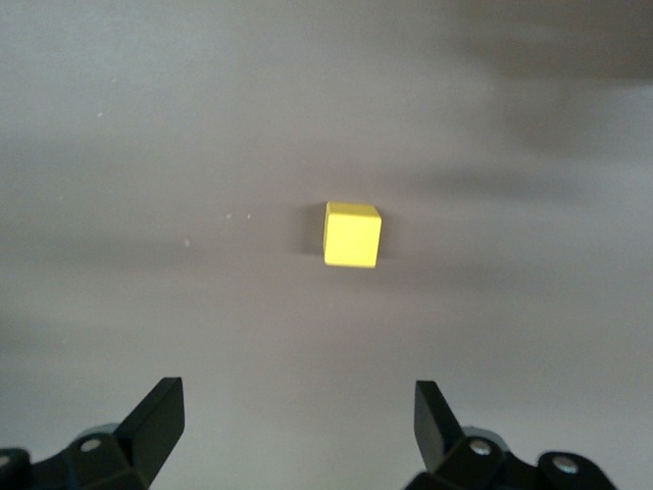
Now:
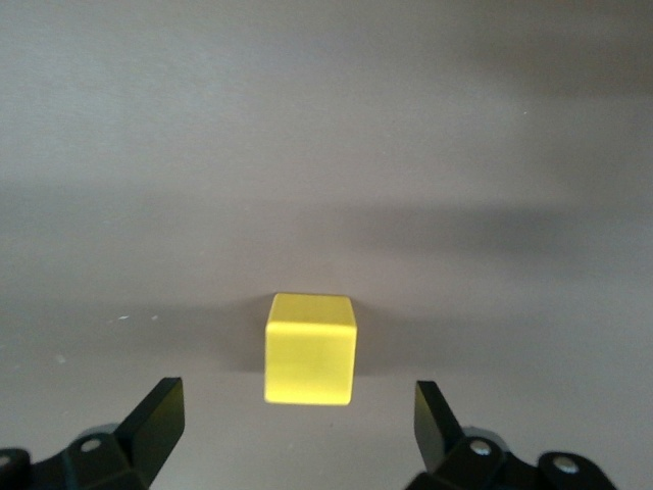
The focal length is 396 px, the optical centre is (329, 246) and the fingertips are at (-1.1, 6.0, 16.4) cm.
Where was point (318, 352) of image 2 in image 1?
[358, 233]
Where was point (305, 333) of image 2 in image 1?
[351, 220]
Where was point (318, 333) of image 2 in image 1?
[358, 221]
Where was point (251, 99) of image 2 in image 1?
[317, 73]
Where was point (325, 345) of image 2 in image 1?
[362, 229]
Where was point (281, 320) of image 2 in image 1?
[335, 212]
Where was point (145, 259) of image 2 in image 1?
[244, 176]
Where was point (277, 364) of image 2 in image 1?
[332, 240]
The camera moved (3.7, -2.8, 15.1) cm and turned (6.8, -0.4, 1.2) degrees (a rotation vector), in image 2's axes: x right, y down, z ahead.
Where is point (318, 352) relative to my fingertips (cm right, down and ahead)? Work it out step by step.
Same point in image 1: (358, 233)
Lens distortion: small
With the camera's turn undone = (358, 233) rotated by (-6.8, 0.4, -1.2) degrees = (361, 279)
Shift in y = 279 - 352 = -73 px
Pixels from centre = 279 - 246 = 33 px
Depth = (focal length * move down - pixels from centre * move ahead) / shift = (396 * (-2.8) - 33 * 15.1) / (-73) = (-1108.8 - 498.3) / (-73) = -1607.1 / (-73) = 22.0 cm
Right of the camera = (x - centre x) * depth / focal length = (318 - 329) * 22.0 / 396 = -0.6 cm
Down from the camera = (y - centre y) * depth / focal length = (352 - 246) * 22.0 / 396 = 5.9 cm
Offset = (right, down, depth) - fingertips = (-0.6, 5.9, 22.0) - (-1.1, 6.0, 16.4) = (0.5, -0.1, 5.6) cm
Between the fingers? no
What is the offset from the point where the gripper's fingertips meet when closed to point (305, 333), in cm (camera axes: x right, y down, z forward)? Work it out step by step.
Same point in image 1: (351, 220)
Lens distortion: small
With the camera's turn undone = (351, 220) rotated by (-6.8, 0.4, -1.2) degrees = (354, 267)
Shift in y = 267 - 333 = -66 px
Pixels from centre = 267 - 246 = 21 px
Depth = (focal length * move down - pixels from centre * move ahead) / shift = (396 * (-2.8) - 21 * 15.1) / (-66) = (-1108.8 - 317.1) / (-66) = -1425.9 / (-66) = 21.6 cm
Right of the camera = (x - centre x) * depth / focal length = (305 - 329) * 21.6 / 396 = -1.3 cm
Down from the camera = (y - centre y) * depth / focal length = (333 - 246) * 21.6 / 396 = 4.7 cm
Offset = (right, down, depth) - fingertips = (-1.3, 4.7, 21.6) - (-1.1, 6.0, 16.4) = (-0.2, -1.3, 5.2) cm
Between the fingers? no
